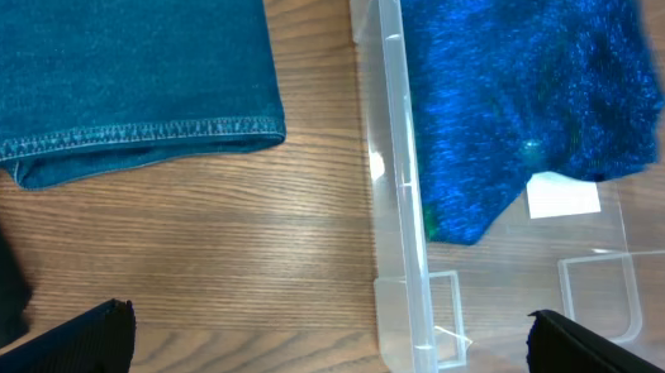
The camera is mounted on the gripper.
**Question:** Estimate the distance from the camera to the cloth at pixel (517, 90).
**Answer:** about 33.8 cm

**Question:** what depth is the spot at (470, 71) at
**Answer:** about 33.2 cm

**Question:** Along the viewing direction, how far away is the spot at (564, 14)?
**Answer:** about 34.0 cm

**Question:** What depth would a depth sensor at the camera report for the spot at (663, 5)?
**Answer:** about 42.7 cm

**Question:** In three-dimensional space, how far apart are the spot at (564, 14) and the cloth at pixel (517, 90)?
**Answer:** about 7.7 cm

